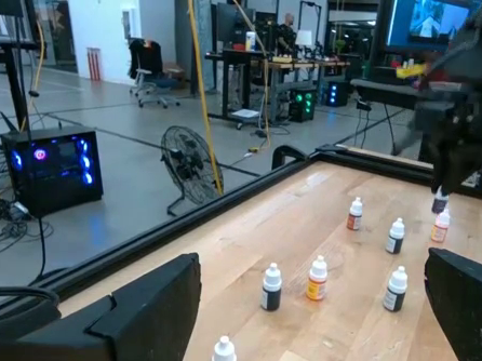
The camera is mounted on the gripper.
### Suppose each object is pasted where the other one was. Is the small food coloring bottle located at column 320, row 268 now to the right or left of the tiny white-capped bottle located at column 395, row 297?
right

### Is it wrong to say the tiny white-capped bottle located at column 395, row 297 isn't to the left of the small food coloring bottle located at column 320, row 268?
no

